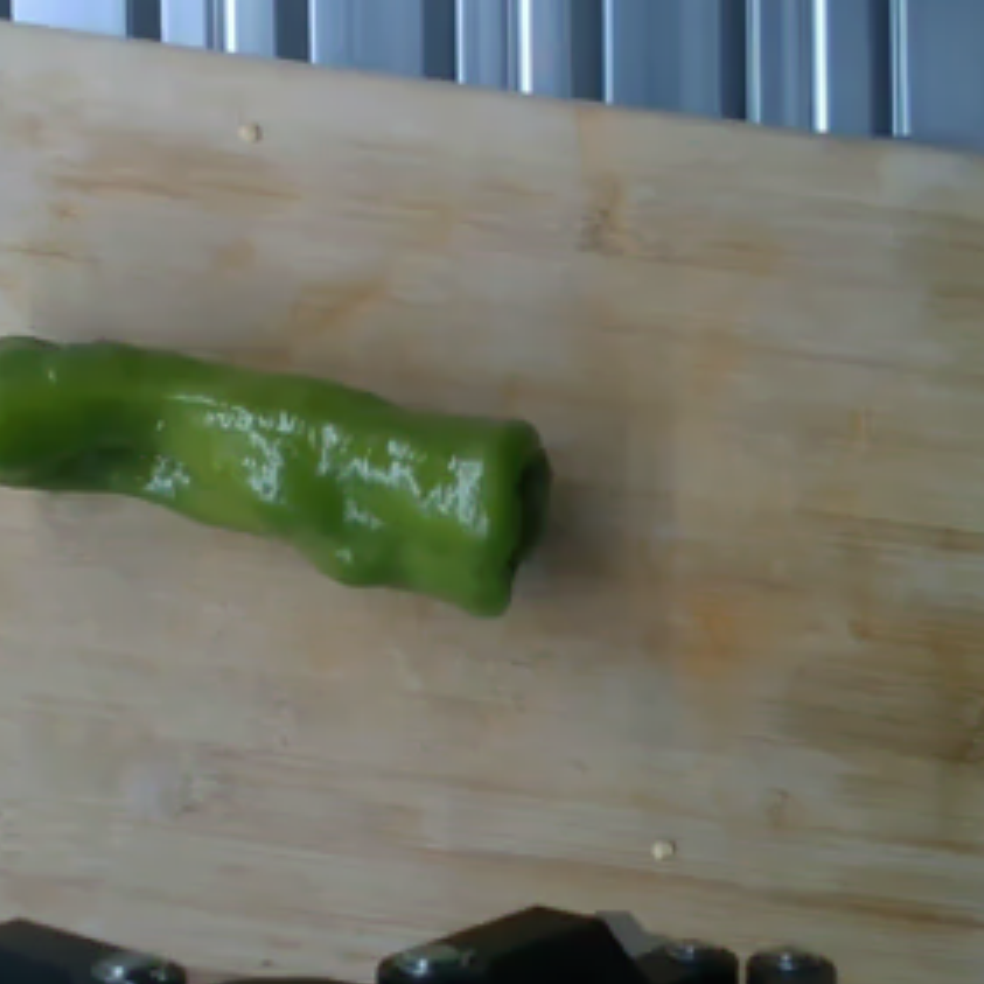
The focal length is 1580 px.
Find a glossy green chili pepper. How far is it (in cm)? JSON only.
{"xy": [407, 492], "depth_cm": 36.3}
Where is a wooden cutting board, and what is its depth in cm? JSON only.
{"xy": [96, 730], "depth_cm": 40.8}
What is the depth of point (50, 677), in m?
0.407
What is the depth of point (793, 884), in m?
0.412
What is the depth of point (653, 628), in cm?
40.9
